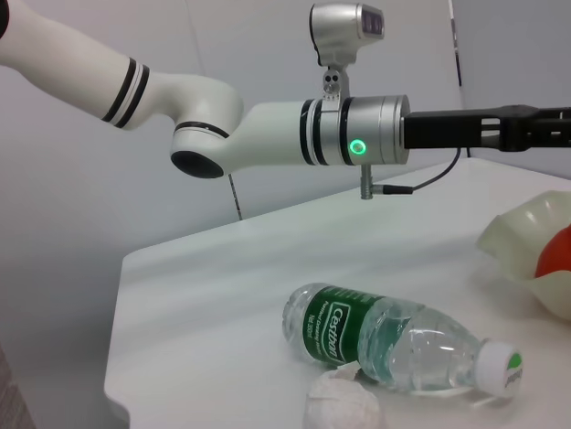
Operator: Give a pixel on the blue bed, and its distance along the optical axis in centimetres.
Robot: Not visible.
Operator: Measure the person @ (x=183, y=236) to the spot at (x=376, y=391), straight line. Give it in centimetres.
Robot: No person in this image.
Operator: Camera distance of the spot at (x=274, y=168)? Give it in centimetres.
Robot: ~89.8 cm.
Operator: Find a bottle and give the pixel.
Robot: (x=394, y=338)
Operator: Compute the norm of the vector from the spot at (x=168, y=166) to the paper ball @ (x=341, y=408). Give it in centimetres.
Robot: ~58.6 cm.
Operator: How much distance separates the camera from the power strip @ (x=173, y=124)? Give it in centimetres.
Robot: No power strip visible.
